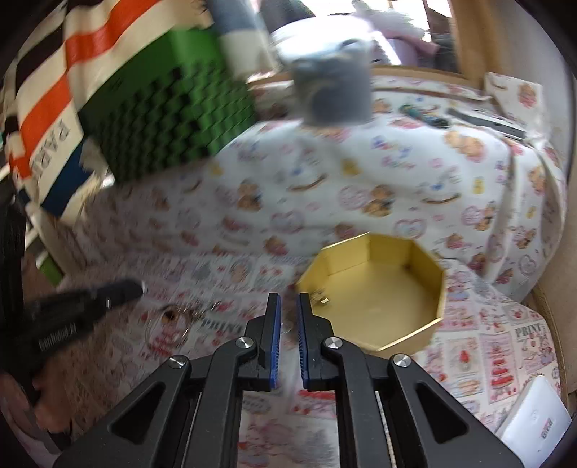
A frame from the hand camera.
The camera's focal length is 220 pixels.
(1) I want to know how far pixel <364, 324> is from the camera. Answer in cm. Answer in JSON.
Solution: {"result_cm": 17.6}
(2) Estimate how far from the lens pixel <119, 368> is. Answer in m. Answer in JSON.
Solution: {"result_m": 0.167}
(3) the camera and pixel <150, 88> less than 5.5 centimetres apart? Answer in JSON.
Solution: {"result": false}
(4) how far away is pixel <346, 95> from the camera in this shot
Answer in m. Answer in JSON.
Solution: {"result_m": 0.155}
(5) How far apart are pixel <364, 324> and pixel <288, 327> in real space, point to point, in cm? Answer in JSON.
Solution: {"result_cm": 6.9}
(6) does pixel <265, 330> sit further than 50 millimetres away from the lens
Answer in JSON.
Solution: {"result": true}
